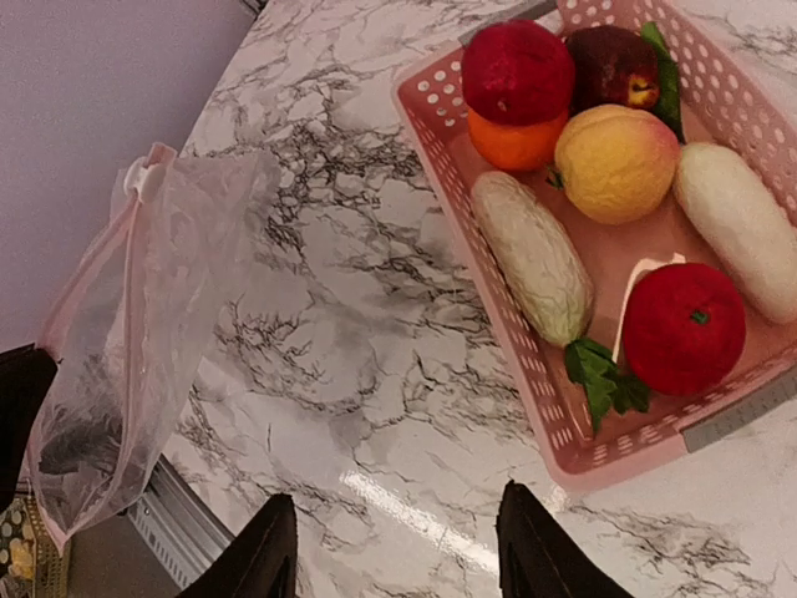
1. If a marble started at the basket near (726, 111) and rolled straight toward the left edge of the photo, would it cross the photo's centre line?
yes
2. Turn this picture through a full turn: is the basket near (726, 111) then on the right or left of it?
right
